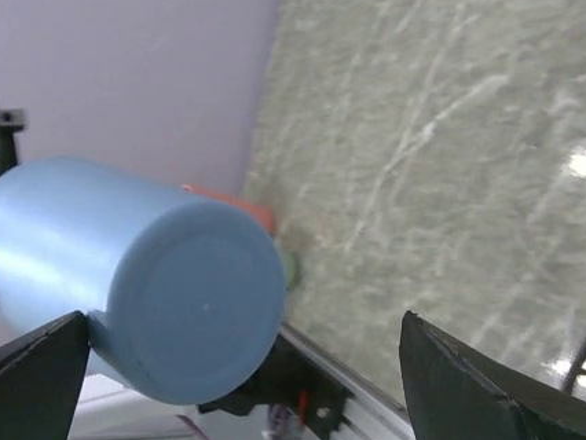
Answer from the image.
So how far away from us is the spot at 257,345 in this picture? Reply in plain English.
The spot at 257,345 appears at a camera distance of 6 inches.
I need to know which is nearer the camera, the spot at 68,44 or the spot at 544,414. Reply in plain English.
Depth-wise, of the spot at 68,44 and the spot at 544,414, the nearer is the spot at 544,414.
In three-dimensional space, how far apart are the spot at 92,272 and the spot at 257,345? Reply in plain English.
The direct distance between the spot at 92,272 and the spot at 257,345 works out to 2 inches.
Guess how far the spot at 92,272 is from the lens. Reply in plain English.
The spot at 92,272 sits 6 inches from the camera.
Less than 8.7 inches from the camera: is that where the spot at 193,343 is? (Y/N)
Y
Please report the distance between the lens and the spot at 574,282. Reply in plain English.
The spot at 574,282 has a depth from the camera of 15 inches.
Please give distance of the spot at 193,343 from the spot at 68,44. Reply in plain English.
The Euclidean distance from the spot at 193,343 to the spot at 68,44 measures 28 inches.
